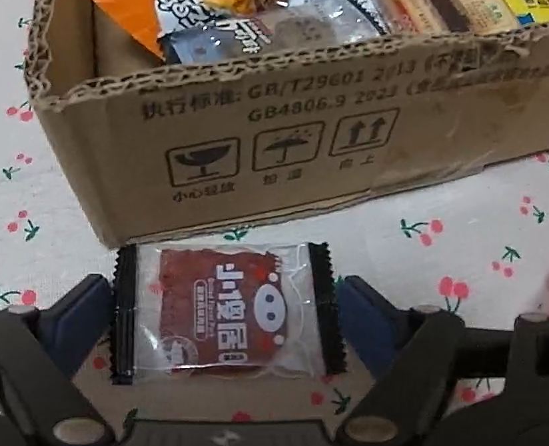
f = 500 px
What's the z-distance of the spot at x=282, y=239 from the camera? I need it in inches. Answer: Approximately 6.9in.
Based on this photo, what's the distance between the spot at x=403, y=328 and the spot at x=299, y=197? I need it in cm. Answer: Somewhere around 7.1cm.
